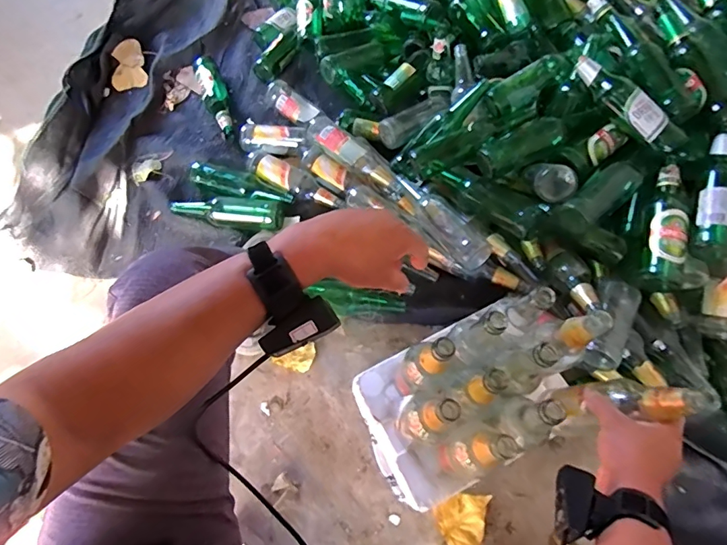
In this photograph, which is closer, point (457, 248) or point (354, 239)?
point (354, 239)

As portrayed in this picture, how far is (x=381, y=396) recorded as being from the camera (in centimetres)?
82.5

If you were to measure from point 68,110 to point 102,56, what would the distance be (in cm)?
26.1

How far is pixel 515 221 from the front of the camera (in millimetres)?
923

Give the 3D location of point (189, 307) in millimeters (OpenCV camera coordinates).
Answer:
(-152, 30, 392)

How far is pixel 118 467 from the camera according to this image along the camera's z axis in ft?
1.375

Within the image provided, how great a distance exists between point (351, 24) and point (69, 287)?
1.030 metres

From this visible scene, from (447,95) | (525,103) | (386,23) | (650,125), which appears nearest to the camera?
(650,125)

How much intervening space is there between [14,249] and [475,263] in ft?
3.573

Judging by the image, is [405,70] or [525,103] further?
[405,70]

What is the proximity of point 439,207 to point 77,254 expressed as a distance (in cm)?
86.3

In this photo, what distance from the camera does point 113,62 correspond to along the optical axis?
4.243 ft

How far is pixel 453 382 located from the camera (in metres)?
0.681

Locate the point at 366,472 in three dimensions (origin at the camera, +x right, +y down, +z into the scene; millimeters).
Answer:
(2, 379, 908)

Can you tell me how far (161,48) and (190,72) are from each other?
0.138 meters

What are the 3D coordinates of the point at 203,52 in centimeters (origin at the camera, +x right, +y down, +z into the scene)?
(-50.2, -68.5, 136.2)

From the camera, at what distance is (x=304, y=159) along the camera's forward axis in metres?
1.134

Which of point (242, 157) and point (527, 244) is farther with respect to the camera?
point (242, 157)

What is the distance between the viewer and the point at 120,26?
132.6 centimetres

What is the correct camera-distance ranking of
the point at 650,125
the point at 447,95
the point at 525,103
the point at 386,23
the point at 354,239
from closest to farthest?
the point at 354,239 < the point at 650,125 < the point at 525,103 < the point at 447,95 < the point at 386,23

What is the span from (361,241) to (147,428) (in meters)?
0.255

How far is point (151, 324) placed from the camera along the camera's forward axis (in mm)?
384

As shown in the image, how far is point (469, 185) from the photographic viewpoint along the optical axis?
98.2cm
